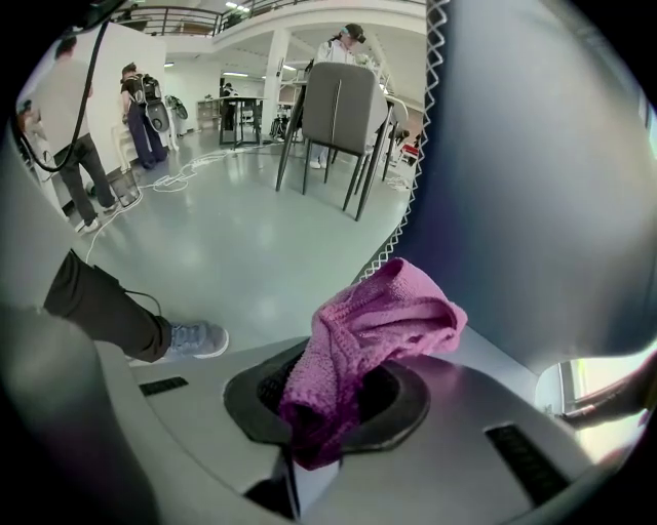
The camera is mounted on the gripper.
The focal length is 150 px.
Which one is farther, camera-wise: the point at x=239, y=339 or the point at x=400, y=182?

The point at x=400, y=182

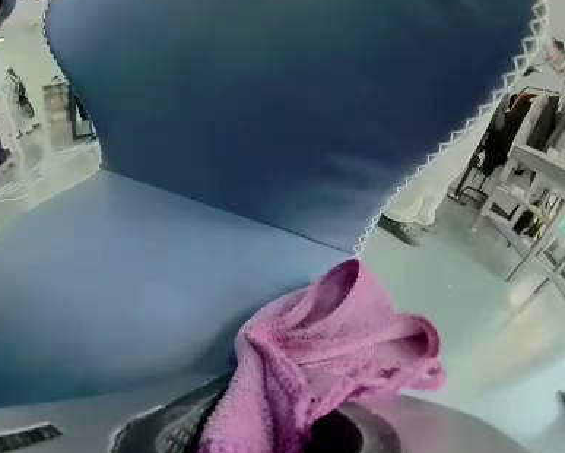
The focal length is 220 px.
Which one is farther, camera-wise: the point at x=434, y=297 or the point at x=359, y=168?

The point at x=434, y=297

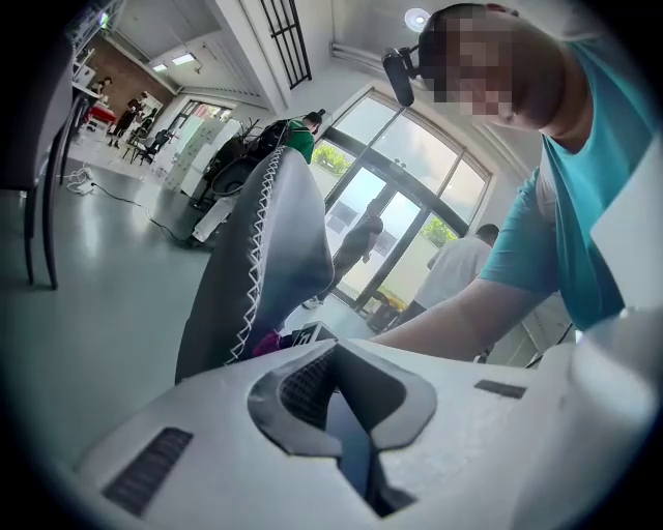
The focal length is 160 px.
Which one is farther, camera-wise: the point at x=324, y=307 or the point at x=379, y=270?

The point at x=379, y=270

